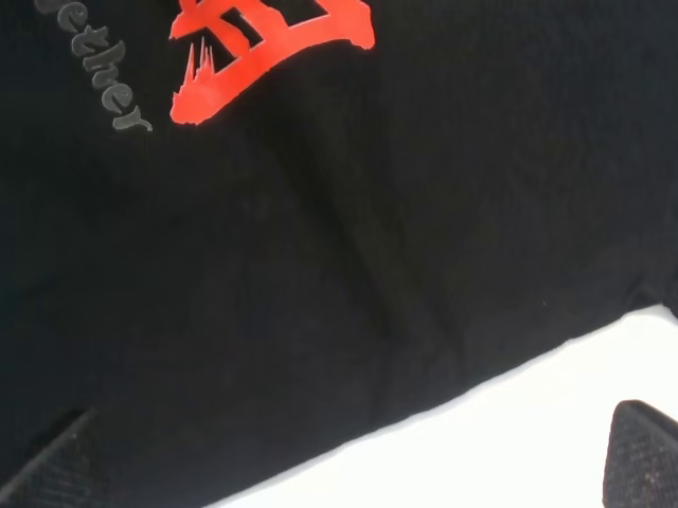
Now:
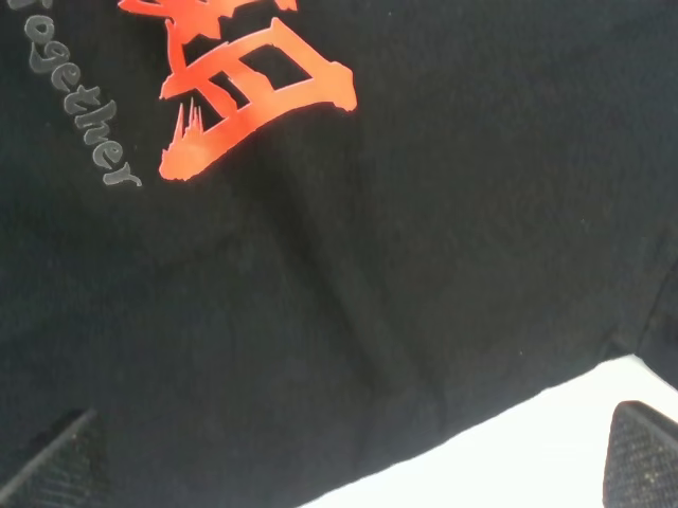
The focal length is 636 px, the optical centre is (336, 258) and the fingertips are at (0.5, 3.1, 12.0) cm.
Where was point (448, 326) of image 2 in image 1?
[469, 278]
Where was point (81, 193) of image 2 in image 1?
[89, 138]
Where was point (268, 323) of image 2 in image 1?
[281, 273]
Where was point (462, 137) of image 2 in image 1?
[485, 77]
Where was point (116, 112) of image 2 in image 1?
[124, 53]
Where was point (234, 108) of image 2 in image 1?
[247, 47]
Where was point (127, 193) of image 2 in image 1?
[136, 138]
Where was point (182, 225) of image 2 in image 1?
[194, 172]
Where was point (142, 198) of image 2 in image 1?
[152, 144]
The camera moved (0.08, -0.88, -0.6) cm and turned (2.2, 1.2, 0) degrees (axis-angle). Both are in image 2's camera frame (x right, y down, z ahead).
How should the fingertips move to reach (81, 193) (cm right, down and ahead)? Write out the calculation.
Match in image 1: (89, 138)
Lens distortion: small
Without the rotation = (89, 138) rotated by (-2.2, -1.2, 0) degrees = (75, 162)
Parallax in y = 162 − 193 = -31 px
Pixels from centre = 162 − 258 = -96 px
Depth = (focal length × move down − pixels from centre × move ahead) / parallax = (636 × (-0.88) − (-96) × (-0.6)) / (-31) = (-559.68 − 57.6) / (-31) = -617.28 / (-31) = 19.9 cm
Right of the camera = (x − centre x) × depth / focal length = (81 − 336) × 19.9 / 636 = -8.0 cm
Down from the camera = (y − centre y) × depth / focal length = (193 − 258) × 19.9 / 636 = -2.0 cm
Offset = (right, down, depth) − fingertips = (-8.0, -2.0, 19.9) − (0.5, 3.1, 12.0) = (-8.5, -5.1, 7.9) cm
Between the fingers? no
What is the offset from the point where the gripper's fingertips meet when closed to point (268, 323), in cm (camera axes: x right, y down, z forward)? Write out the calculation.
Match in image 1: (281, 273)
Lens distortion: small
Without the rotation = (281, 273) rotated by (-2.2, -1.2, 0) degrees = (267, 298)
Parallax in y = 298 − 323 = -25 px
Pixels from centre = 298 − 258 = 40 px
Depth = (focal length × move down − pixels from centre × move ahead) / parallax = (636 × (-0.88) − 40 × (-0.6)) / (-25) = (-559.68 − (-24)) / (-25) = -535.68 / (-25) = 21.4 cm
Right of the camera = (x − centre x) × depth / focal length = (268 − 336) × 21.4 / 636 = -2.3 cm
Down from the camera = (y − centre y) × depth / focal length = (323 − 258) × 21.4 / 636 = 2.2 cm
Offset = (right, down, depth) − fingertips = (-2.3, 2.2, 21.4) − (0.5, 3.1, 12.0) = (-2.8, -0.9, 9.4) cm
Between the fingers? no
